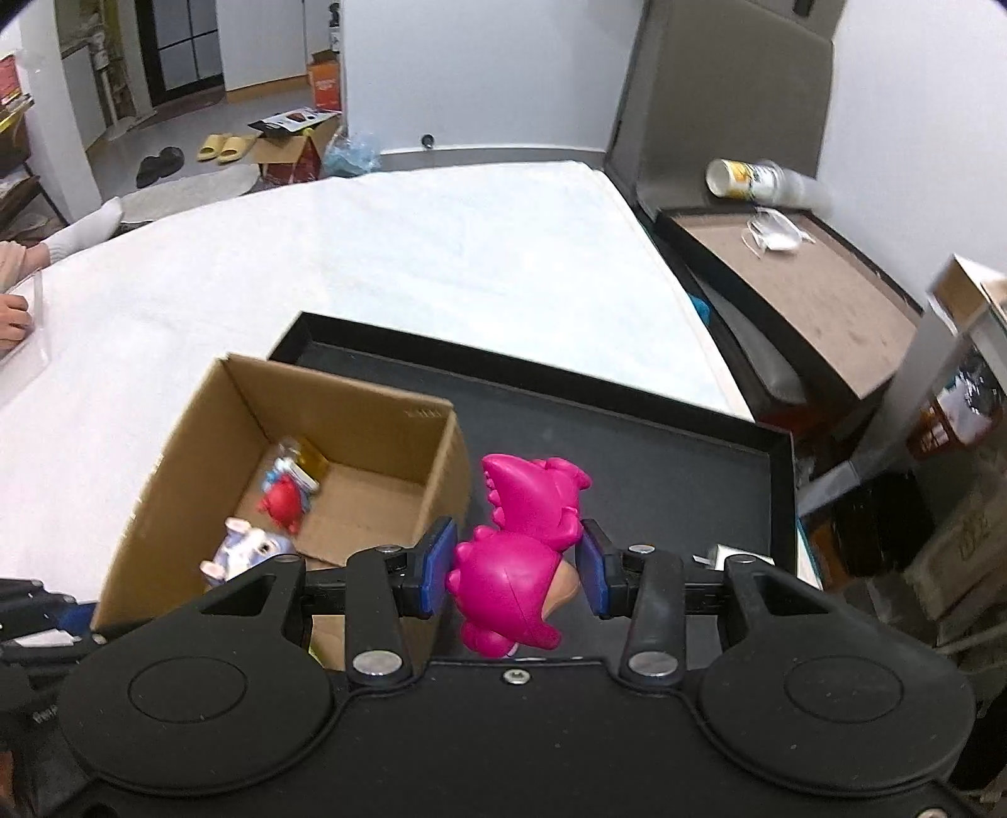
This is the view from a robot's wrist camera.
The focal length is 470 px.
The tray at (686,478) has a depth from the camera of 33.4 cm.
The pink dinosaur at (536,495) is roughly 2.6 cm across.
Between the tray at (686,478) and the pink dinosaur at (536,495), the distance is 24.4 cm.
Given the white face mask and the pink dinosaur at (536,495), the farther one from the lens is the white face mask.
